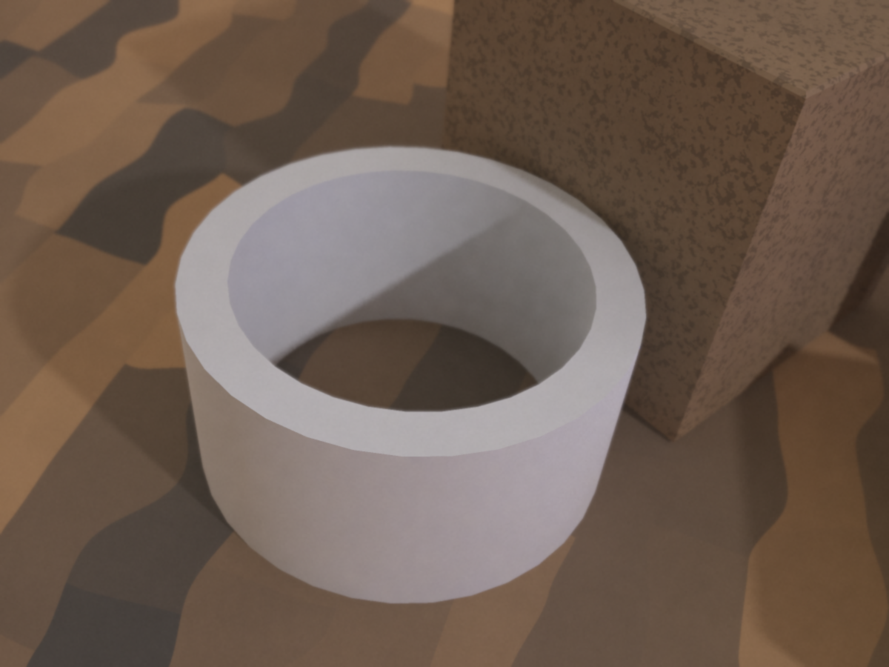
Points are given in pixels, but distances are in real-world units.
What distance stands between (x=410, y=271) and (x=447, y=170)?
3.2cm

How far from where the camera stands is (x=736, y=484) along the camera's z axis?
220 millimetres

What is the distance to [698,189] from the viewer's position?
188 millimetres

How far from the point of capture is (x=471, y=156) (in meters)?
0.23

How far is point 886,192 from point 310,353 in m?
0.15

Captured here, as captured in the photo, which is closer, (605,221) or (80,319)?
(605,221)

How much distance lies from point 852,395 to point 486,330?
0.10 m

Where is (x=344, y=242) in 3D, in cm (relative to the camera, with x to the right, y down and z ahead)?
(-2.5, -2.2, 22.9)

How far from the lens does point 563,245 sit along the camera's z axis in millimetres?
209

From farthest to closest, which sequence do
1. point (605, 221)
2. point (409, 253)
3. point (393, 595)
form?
point (409, 253)
point (605, 221)
point (393, 595)

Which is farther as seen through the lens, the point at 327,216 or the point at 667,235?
the point at 327,216

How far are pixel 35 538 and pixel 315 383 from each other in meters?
0.07

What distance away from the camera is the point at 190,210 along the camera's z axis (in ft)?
0.92

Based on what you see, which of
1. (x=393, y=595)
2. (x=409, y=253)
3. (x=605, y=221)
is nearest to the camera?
(x=393, y=595)

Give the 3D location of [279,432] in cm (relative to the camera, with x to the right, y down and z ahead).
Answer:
(-2.9, 1.7, 16.2)

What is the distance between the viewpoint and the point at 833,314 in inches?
10.08

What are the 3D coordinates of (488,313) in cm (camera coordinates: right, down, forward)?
(1.2, -0.5, 24.3)

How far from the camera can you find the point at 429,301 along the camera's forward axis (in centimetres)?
24.7

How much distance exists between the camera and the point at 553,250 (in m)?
0.21

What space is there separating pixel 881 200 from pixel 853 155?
37mm

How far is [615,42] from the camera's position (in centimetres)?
18.9

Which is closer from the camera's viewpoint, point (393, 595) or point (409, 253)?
point (393, 595)

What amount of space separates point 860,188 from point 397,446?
0.411 ft
